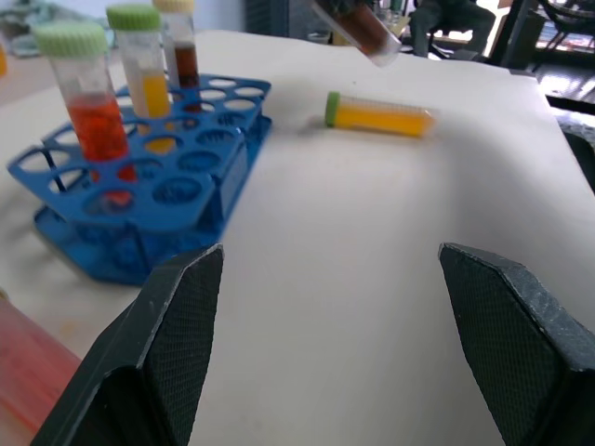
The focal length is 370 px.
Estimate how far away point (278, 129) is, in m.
0.38
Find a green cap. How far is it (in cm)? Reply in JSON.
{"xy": [60, 39], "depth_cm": 18.4}
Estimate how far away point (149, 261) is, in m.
0.21
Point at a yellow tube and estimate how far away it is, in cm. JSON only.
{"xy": [348, 111], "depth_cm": 38.6}
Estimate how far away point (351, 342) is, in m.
0.18
